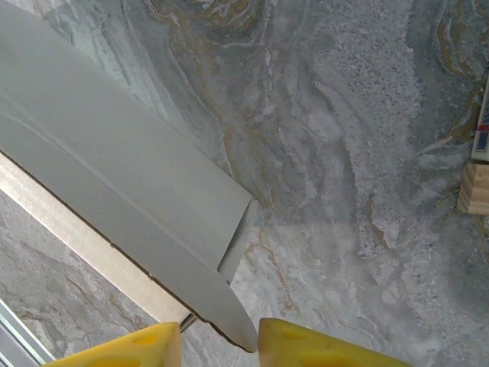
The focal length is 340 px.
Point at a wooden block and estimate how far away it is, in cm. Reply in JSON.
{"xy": [475, 194], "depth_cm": 19.8}
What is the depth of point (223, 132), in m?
0.229
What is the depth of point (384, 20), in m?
0.200
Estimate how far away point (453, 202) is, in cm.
21.4
